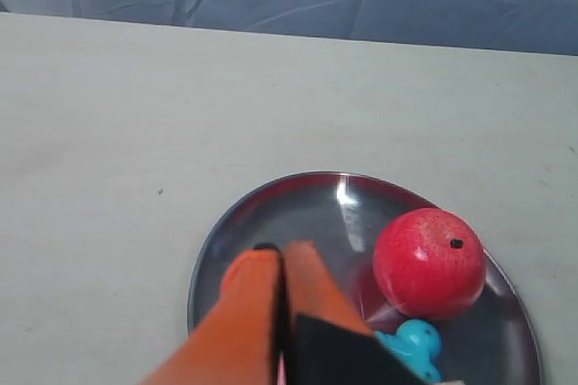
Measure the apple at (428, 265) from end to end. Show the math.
Actual size ≈ 7.8 cm
Endpoints: (391, 303), (468, 226)
Apparent size = sqrt((468 - 391)^2 + (303 - 226)^2) = 109 px
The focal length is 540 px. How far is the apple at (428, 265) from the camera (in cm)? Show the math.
Distance = focal length * actual size / apparent size = 540 * 7.8 / 109 = 38.6 cm
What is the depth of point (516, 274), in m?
0.458
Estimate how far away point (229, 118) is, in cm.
52.1
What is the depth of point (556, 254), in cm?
48.4
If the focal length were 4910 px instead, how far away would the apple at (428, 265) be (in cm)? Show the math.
Distance = focal length * actual size / apparent size = 4910 * 7.8 / 109 = 351.4 cm
